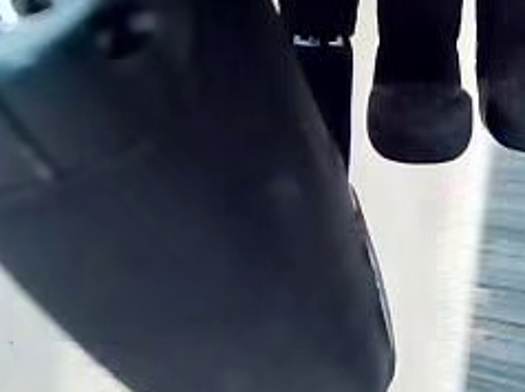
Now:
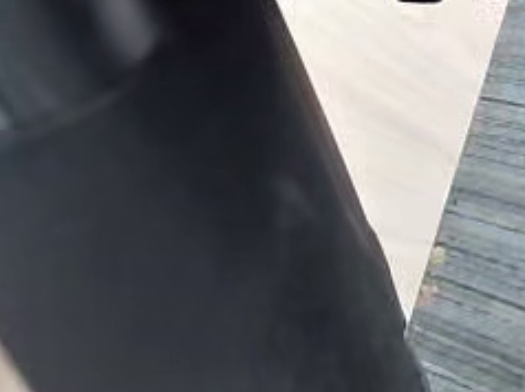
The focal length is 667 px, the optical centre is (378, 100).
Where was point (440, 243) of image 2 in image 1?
[481, 284]
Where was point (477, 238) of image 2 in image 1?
[517, 274]
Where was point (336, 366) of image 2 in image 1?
on the gripper
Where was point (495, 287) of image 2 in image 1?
out of view
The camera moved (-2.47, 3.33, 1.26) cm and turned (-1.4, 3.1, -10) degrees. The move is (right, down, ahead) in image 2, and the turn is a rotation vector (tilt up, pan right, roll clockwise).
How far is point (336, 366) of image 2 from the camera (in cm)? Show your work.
Match in image 1: it moves with the camera, so can't triangulate
Depth by eye ≈ 6.5 cm
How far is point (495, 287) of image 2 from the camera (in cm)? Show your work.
Match in image 1: out of view, so can't triangulate
Depth by eye ≈ 62.1 cm
